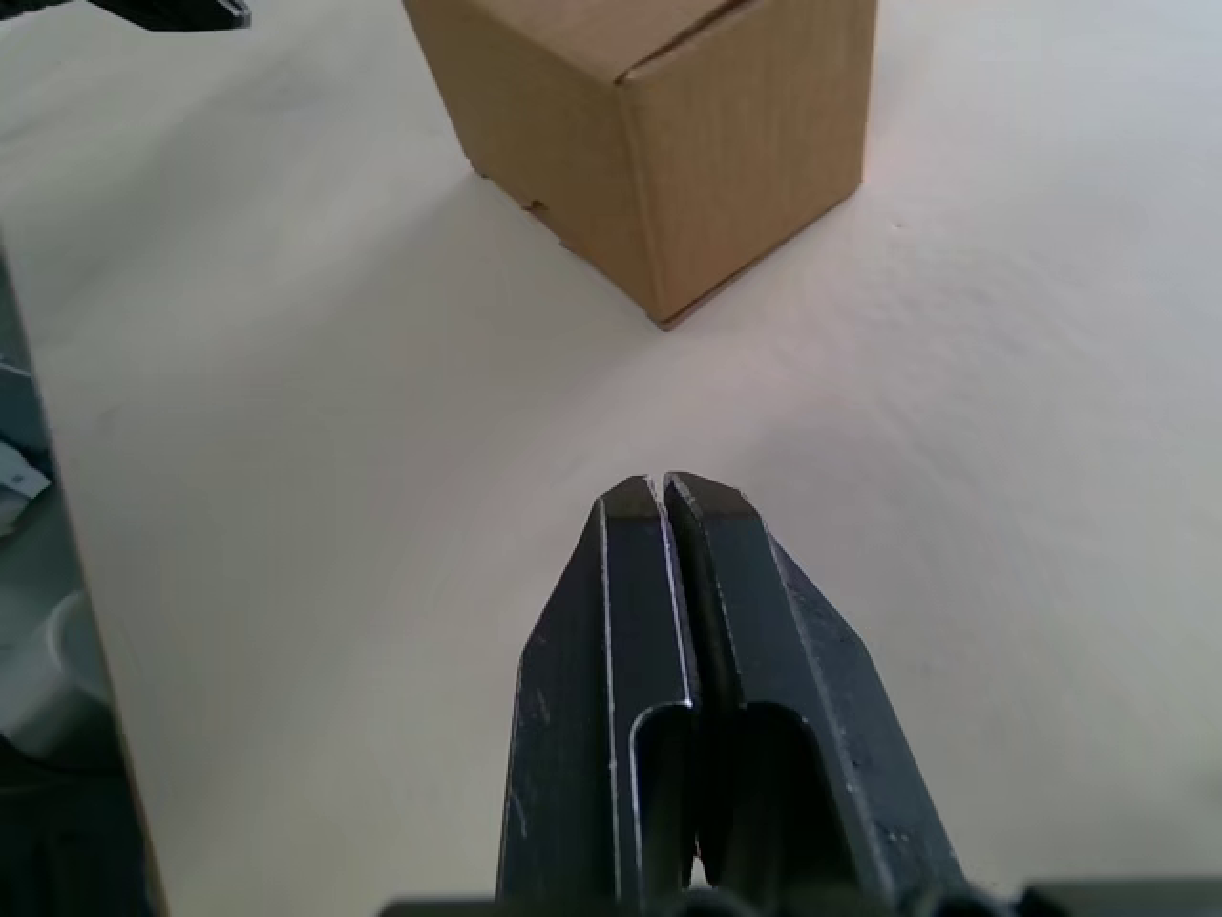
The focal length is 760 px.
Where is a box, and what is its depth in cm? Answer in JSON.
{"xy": [676, 134], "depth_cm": 14.5}
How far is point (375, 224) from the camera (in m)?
0.225
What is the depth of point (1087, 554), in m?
0.127
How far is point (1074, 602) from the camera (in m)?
0.123
